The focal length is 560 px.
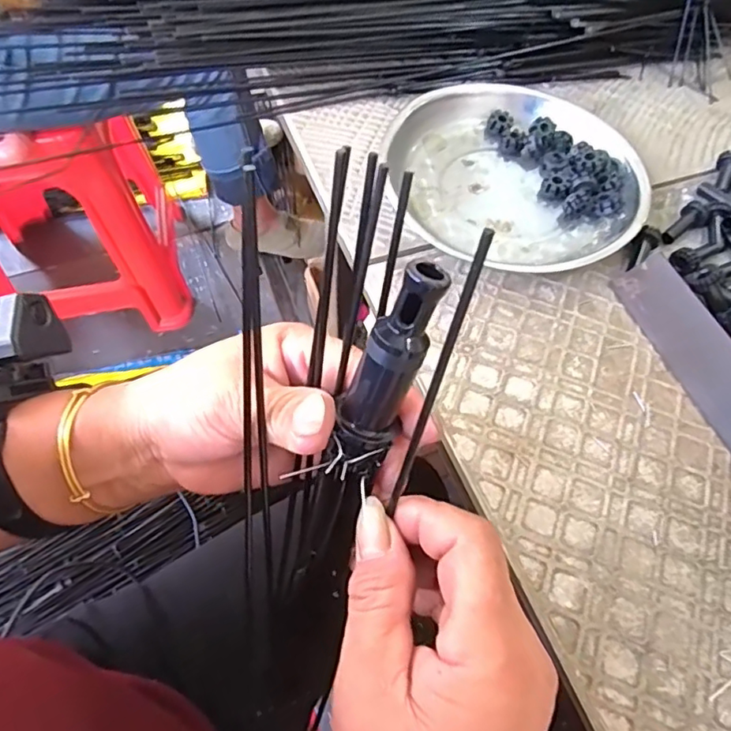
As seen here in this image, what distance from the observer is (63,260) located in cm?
142.4

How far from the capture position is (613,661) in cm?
26.0

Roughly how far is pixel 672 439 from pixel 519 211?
0.192 meters

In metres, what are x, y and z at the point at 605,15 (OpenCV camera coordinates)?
(0.209, -0.305, 0.489)

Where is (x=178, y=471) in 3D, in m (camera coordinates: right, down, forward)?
(-0.080, 0.046, 0.242)

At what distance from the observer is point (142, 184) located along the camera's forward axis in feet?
5.031

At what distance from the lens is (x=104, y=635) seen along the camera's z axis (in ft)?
1.324

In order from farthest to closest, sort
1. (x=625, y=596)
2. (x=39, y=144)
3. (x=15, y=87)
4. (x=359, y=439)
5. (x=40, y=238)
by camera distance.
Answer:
(x=40, y=238) > (x=39, y=144) > (x=15, y=87) > (x=625, y=596) > (x=359, y=439)

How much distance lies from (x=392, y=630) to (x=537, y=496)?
15.2 cm

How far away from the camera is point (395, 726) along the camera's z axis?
15.8 cm

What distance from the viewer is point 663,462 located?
1.035ft

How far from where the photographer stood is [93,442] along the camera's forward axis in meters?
0.245

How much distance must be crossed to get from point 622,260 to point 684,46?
10.93 inches

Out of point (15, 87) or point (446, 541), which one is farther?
point (15, 87)

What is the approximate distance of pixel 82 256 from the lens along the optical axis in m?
1.423

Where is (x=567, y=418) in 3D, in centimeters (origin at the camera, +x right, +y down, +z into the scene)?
(11.7, 3.1, 32.7)

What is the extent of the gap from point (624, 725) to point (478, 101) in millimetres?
422

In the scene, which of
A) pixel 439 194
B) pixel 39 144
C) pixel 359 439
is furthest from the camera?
pixel 39 144

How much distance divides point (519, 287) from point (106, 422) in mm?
266

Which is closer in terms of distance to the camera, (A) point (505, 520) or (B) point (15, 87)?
(A) point (505, 520)

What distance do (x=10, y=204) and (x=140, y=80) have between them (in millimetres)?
719

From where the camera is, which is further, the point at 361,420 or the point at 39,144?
the point at 39,144

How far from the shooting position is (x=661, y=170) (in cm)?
45.0
